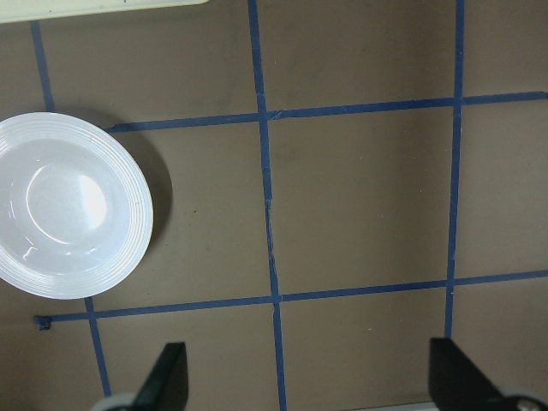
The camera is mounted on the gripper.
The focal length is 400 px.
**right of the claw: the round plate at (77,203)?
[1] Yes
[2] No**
2

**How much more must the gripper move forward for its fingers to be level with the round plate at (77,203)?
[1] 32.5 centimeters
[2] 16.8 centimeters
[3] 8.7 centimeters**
1

